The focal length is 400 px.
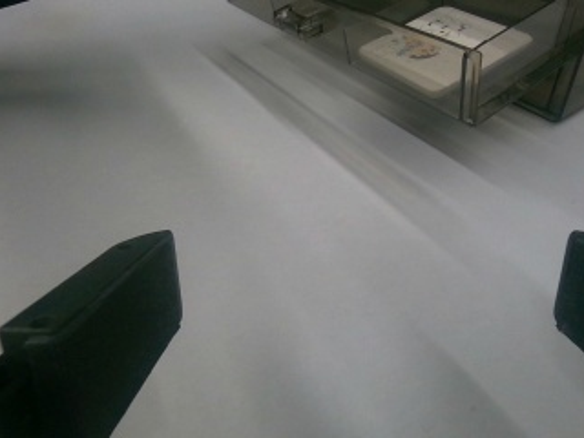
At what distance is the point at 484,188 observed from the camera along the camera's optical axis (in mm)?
169

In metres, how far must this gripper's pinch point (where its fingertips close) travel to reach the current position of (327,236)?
0.055

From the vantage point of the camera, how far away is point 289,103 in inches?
9.63

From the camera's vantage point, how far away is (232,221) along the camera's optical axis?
18.2cm

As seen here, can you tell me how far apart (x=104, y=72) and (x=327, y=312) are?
0.279m

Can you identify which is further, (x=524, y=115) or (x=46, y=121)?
(x=46, y=121)

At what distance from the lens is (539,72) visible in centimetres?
16.0

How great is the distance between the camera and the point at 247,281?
0.158m

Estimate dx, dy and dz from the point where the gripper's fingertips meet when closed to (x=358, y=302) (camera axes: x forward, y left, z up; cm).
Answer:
(3.1, -0.6, -2.4)

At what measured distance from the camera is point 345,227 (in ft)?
0.550

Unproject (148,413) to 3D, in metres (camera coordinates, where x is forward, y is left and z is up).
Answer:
(0.129, 0.045, -0.062)

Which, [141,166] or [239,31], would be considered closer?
[141,166]

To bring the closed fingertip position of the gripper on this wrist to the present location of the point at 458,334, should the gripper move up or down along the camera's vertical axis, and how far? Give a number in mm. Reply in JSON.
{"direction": "down", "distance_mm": 32}

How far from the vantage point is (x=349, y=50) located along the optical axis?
191 millimetres

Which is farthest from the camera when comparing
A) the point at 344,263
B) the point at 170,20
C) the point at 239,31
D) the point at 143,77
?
the point at 170,20

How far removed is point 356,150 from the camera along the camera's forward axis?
201mm

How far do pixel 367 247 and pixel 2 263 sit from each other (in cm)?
16.3

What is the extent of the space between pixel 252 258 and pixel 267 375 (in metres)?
0.050

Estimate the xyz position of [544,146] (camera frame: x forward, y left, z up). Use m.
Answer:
(0.179, -0.121, 0.034)

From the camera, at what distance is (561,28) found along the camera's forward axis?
0.514 ft

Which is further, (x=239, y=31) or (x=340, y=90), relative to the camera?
(x=239, y=31)

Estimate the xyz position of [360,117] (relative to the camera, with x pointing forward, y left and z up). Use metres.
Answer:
(0.221, -0.039, 0.057)

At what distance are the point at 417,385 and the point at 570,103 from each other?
0.520ft

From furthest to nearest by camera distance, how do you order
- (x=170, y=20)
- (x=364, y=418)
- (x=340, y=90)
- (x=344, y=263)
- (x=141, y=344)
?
(x=170, y=20) → (x=340, y=90) → (x=344, y=263) → (x=364, y=418) → (x=141, y=344)

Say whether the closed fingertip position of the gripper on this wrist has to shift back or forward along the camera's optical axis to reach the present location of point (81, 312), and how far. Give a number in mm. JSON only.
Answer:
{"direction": "back", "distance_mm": 55}

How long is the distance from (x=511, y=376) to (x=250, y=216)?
0.119m

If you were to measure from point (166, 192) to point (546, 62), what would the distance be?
18.5 centimetres
